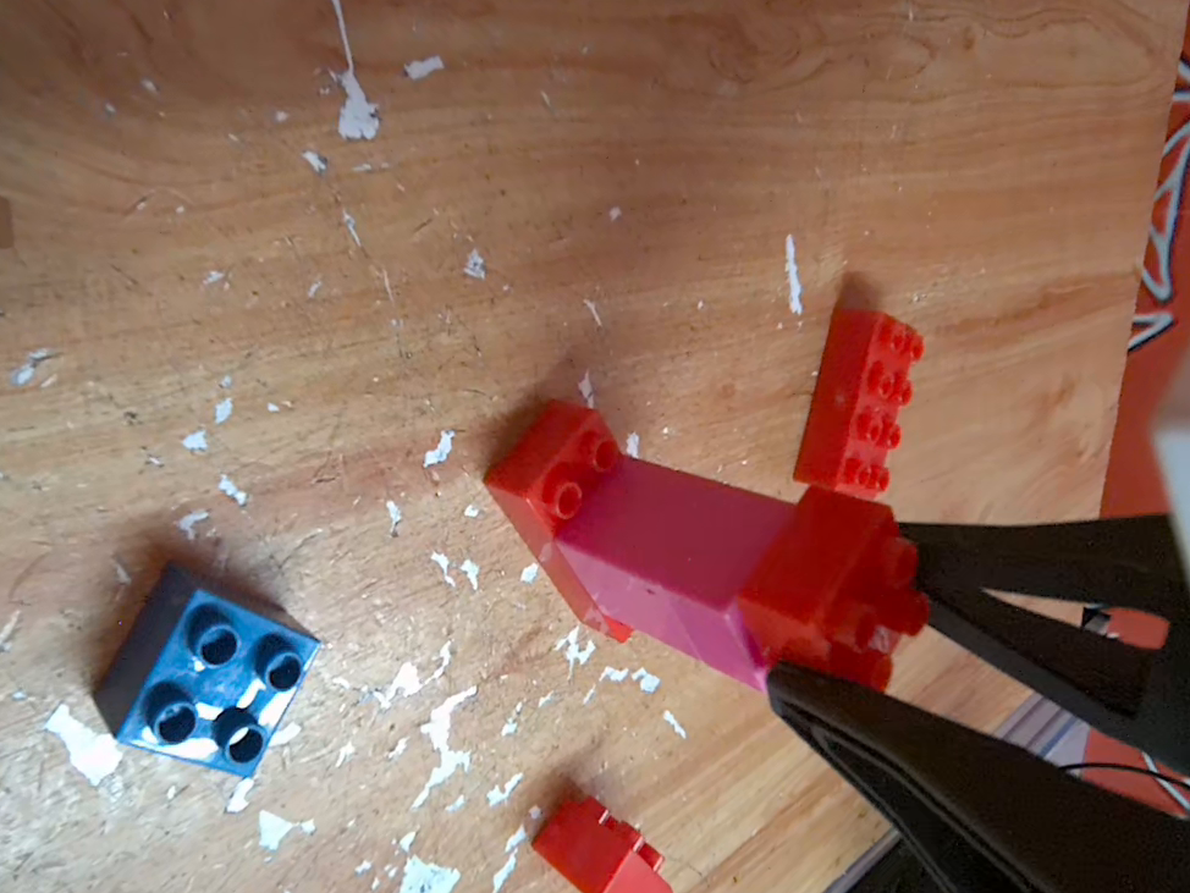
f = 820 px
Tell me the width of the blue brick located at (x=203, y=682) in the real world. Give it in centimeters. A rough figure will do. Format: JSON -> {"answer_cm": 4}
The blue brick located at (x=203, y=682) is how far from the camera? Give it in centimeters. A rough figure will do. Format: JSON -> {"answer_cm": 17}
